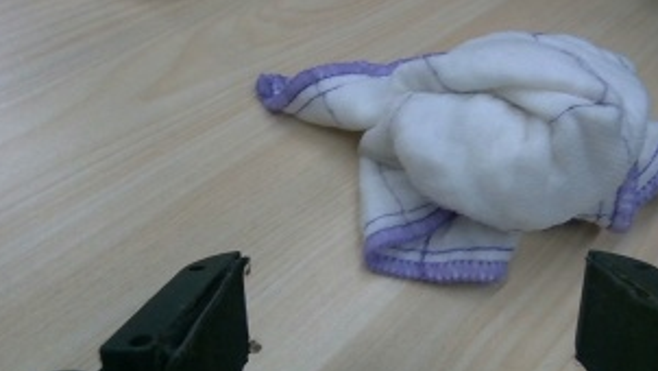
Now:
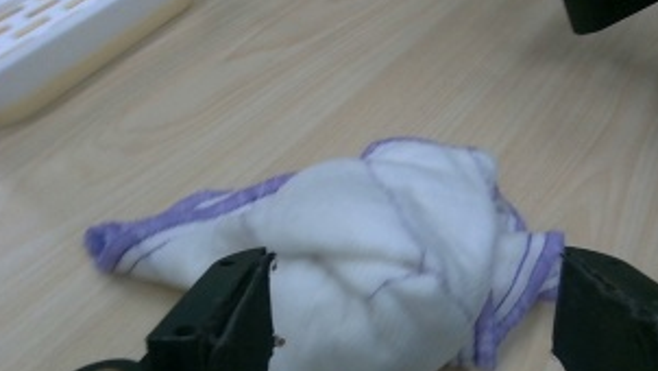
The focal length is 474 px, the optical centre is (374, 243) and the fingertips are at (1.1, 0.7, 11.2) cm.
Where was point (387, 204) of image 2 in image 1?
[567, 56]
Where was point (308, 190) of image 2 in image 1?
[488, 43]
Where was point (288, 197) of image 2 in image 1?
[468, 49]
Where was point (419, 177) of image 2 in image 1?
[583, 53]
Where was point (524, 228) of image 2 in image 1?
out of view
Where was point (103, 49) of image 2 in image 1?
out of view
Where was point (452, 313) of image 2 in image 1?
[619, 148]
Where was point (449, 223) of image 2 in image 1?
[615, 85]
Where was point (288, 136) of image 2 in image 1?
[431, 33]
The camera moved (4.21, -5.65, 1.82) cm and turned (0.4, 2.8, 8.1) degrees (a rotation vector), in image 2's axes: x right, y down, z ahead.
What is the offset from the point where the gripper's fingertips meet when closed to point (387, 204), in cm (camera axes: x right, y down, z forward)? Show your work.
In image 1: (567, 56)
Lens distortion: small
Without the rotation = (567, 56) rotated by (-0.4, -2.8, -8.1) degrees = (513, 40)
Parallax in y = 40 - 204 = -164 px
Pixels from centre = 40 - 243 = -203 px
Depth = (focal length * move down - pixels from centre * move ahead) / parallax = (474 * (-5.65) - (-203) * 1.82) / (-164) = (-2678.1 - (-369.46)) / (-164) = -2308.64 / (-164) = 14.1 cm
Right of the camera = (x - centre x) * depth / focal length = (387 - 374) * 14.1 / 474 = 0.4 cm
Down from the camera = (y - centre y) * depth / focal length = (204 - 243) * 14.1 / 474 = -1.2 cm
From the fingertips = (right, down, depth) - fingertips = (0.4, -1.2, 14.1) - (1.1, 0.7, 11.2) = (-0.7, -1.9, 2.9) cm
Between the fingers? no
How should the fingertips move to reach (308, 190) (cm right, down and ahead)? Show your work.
In image 1: (488, 43)
Lens distortion: small
Without the rotation = (488, 43) rotated by (-0.4, -2.8, -8.1) degrees = (435, 36)
Parallax in y = 36 - 190 = -154 px
Pixels from centre = 36 - 243 = -207 px
Depth = (focal length * move down - pixels from centre * move ahead) / parallax = (474 * (-5.65) - (-207) * 1.82) / (-154) = (-2678.1 - (-376.74)) / (-154) = -2301.36 / (-154) = 14.9 cm
Right of the camera = (x - centre x) * depth / focal length = (308 - 374) * 14.9 / 474 = -2.1 cm
Down from the camera = (y - centre y) * depth / focal length = (190 - 243) * 14.9 / 474 = -1.7 cm
From the fingertips = (right, down, depth) - fingertips = (-2.1, -1.7, 14.9) - (1.1, 0.7, 11.2) = (-3.2, -2.4, 3.7) cm
Between the fingers? no
